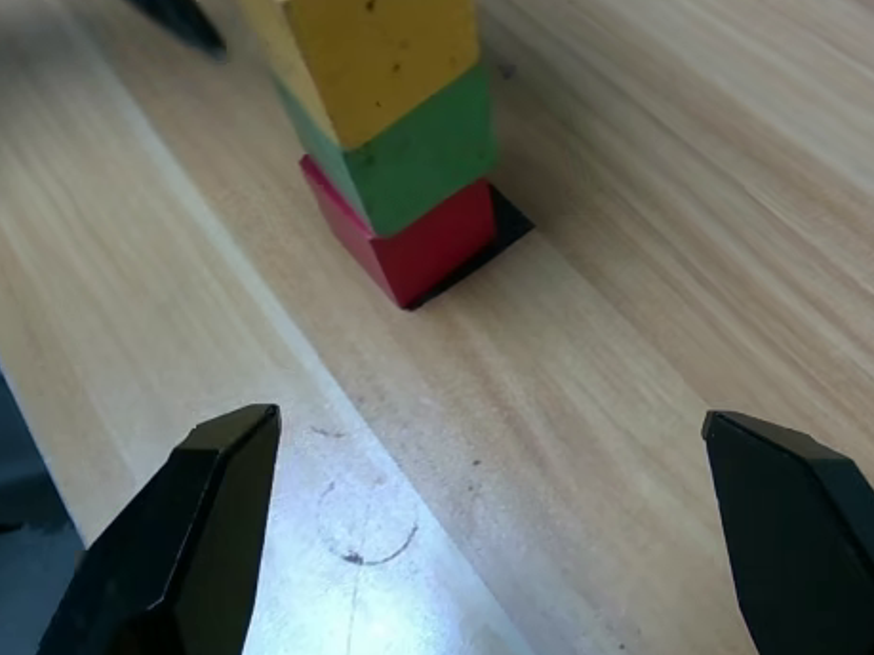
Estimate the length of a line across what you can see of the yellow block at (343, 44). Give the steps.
Real size ≈ 4.5 cm
Endpoints: (265, 44), (476, 44)
Size in the image = 476 − 265 = 211 px
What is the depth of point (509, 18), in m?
0.277
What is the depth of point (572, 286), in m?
0.229
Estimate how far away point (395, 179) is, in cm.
18.3
